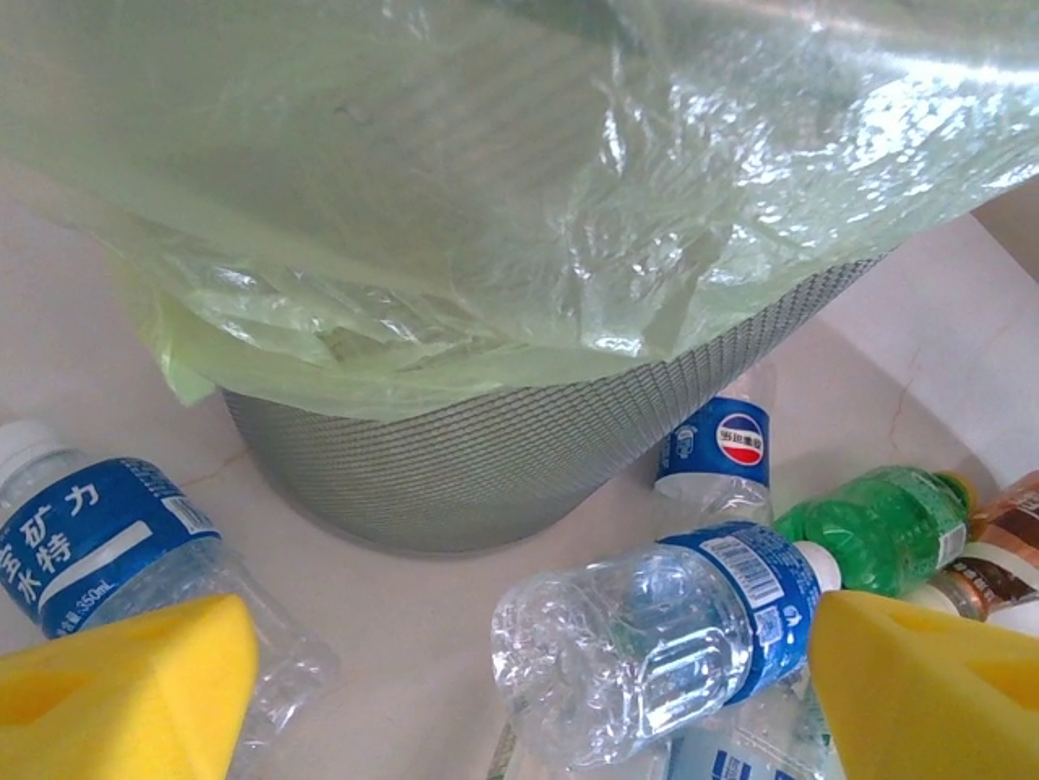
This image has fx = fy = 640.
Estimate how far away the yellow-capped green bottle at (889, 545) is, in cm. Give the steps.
Real size ≈ 5.8 cm
Endpoints: (858, 476), (909, 587)
Apparent size = sqrt((909 - 858)^2 + (587 - 476)^2) = 122 px
Depth = focal length * real size / apparent size = 640 * 5.8 / 122 = 30.4 cm
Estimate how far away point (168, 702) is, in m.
0.074
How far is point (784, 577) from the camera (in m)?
0.235
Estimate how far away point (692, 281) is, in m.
0.081
